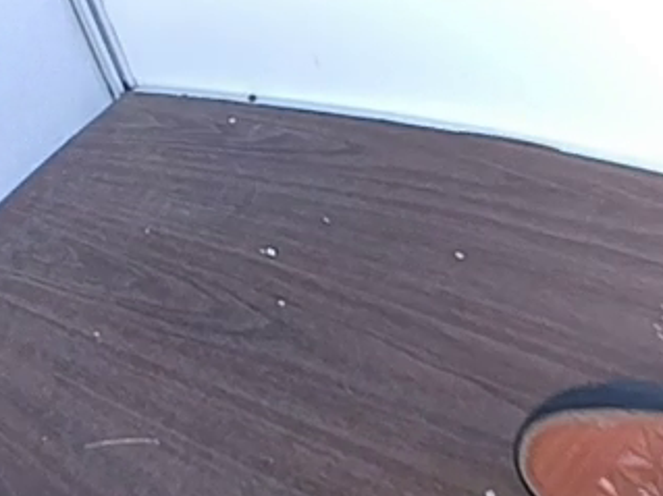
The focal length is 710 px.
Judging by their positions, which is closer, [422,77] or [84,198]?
[422,77]

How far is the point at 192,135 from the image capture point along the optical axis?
0.679m

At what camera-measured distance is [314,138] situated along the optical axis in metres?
0.619

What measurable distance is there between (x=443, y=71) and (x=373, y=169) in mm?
105

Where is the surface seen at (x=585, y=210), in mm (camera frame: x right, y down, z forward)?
(175, -28, 468)

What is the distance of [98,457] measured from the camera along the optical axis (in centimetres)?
41.3

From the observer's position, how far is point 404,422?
377mm

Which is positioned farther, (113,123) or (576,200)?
(113,123)

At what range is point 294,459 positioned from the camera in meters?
0.377

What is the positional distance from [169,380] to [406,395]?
15.8cm

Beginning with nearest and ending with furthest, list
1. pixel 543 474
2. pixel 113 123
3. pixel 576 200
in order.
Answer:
pixel 543 474 → pixel 576 200 → pixel 113 123

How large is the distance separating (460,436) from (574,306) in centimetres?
11.3

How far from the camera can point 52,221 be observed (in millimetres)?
632

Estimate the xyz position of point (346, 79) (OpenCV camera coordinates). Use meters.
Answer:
(0.011, -0.157, 0.647)

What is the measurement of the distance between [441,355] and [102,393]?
0.227 m

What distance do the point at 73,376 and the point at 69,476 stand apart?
8.3 cm

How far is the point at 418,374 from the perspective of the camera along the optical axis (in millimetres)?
399

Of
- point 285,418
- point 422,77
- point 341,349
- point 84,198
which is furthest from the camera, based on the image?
point 84,198

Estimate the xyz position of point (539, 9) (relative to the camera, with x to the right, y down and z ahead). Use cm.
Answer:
(14.6, -17.9, 48.4)

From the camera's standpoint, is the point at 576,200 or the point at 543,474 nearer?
the point at 543,474

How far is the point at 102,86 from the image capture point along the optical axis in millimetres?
845

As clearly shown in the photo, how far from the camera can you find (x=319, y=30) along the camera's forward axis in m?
0.627

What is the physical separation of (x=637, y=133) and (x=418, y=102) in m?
0.194
